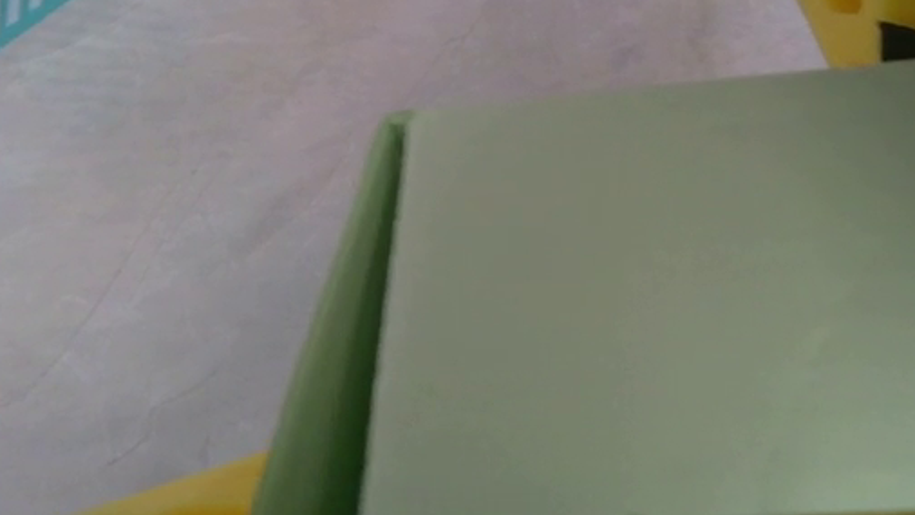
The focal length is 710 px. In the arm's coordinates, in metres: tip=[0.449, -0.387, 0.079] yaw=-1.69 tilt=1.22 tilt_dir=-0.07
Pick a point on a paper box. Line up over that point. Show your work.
Paper box: pixel (621, 322)
Where the gripper would land: (547, 467)
Offset right in the image ~ 0.012 m
Offset up in the image ~ -0.008 m (as if seen from straight overhead; perspective puts the point's pixel above the landing spot)
Image right, in the arm's axes = (cos(yaw), sin(yaw)) = (cos(-1.69), sin(-1.69)) = (-0.119, -0.993)
Image up, in the arm's axes = (-sin(yaw), cos(yaw)) = (0.993, -0.119)
Move = offset right * image right + offset up * image up = 0.012 * (-0.119, -0.993) + (-0.008) * (0.993, -0.119) = (-0.009, -0.011) m
Goal = tip + move = (0.449, -0.387) + (-0.009, -0.011) = (0.440, -0.398) m
Length of the move = sqrt((-0.009)**2 + (-0.011)**2) = 0.014 m
Lined up already (within 0.02 m)? 0.014 < 0.02, so yes
